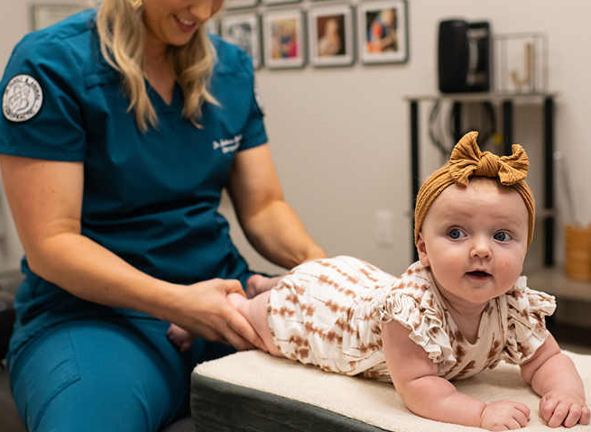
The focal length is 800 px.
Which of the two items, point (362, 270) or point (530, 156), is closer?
point (362, 270)

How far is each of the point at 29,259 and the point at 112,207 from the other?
0.52 ft

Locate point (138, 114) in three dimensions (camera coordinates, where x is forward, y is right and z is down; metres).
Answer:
(1.40, -0.27, -0.18)

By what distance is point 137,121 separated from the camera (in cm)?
140

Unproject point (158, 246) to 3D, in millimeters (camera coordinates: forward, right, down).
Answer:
(1418, -239, 54)

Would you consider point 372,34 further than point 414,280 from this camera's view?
Yes

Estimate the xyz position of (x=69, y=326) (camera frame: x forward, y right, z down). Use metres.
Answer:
(1.33, -0.37, 0.18)

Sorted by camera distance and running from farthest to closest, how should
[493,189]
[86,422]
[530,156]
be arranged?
1. [530,156]
2. [86,422]
3. [493,189]

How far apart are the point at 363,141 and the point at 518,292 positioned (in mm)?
2227

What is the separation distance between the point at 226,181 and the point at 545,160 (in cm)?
131

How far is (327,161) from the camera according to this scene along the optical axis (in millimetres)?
3341

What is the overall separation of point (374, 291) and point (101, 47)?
662 mm

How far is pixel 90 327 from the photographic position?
4.30 ft

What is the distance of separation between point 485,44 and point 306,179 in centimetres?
113

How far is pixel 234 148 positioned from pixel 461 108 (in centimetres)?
141

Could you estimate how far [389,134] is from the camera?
10.1ft

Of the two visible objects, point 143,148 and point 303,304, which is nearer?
point 303,304

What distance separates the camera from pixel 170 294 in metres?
1.27

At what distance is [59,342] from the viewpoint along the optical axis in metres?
1.29

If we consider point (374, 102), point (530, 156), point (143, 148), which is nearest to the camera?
point (143, 148)

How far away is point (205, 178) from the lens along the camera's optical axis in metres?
1.49

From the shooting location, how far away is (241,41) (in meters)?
3.58

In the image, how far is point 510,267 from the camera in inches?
35.1
